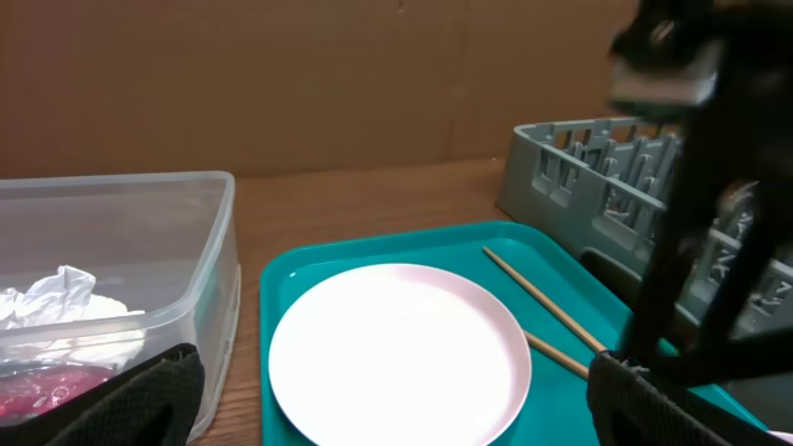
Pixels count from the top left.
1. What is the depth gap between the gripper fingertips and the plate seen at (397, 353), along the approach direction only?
16.1 centimetres
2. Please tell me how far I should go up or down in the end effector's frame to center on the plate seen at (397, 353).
15.1 centimetres down
